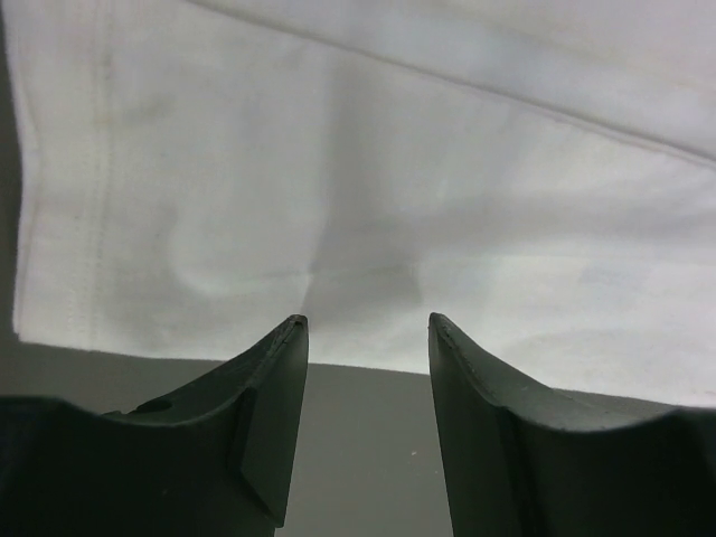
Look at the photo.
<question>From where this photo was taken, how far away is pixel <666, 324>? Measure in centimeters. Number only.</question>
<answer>18.4</answer>
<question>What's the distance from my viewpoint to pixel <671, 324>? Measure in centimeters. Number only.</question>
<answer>18.5</answer>
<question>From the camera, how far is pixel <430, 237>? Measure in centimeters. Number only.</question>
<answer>15.2</answer>
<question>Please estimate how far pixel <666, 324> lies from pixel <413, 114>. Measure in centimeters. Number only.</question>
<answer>14.4</answer>
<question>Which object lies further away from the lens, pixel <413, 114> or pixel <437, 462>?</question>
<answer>pixel <437, 462></answer>
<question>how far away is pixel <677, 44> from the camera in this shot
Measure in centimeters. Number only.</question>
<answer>12.8</answer>
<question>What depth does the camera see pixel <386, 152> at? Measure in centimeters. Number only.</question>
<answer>13.5</answer>
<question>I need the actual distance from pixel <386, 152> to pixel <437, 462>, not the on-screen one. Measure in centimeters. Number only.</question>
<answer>15.9</answer>
